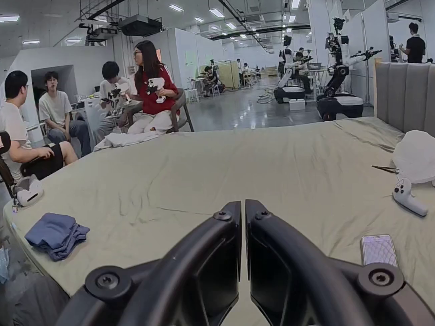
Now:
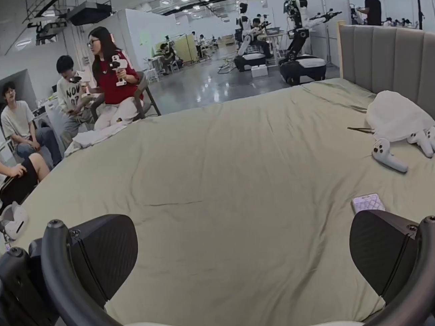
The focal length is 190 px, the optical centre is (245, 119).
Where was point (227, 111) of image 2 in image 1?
[256, 137]
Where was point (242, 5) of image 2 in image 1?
[287, 38]
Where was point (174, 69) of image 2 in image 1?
[215, 92]
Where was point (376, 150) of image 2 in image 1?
[397, 190]
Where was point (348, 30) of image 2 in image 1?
[384, 67]
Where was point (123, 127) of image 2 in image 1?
[155, 136]
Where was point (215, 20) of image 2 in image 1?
[260, 51]
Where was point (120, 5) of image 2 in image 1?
[170, 24]
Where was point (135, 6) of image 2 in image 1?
[185, 27]
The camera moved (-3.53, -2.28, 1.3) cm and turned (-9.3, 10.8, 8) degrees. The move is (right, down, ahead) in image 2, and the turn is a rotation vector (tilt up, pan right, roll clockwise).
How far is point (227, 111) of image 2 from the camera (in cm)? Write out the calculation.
Same point in image 1: (256, 137)
Lens distortion: small
Without the rotation = (256, 137) rotated by (9.3, -10.8, -8) degrees = (220, 107)
Parallax in x = 220 - 227 = -7 px, too small to triangulate
Depth by eye ≈ 102.4 cm
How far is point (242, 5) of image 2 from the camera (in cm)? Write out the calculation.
Same point in image 1: (287, 38)
Lens distortion: too large to triangulate
Depth by eye ≈ 380.6 cm
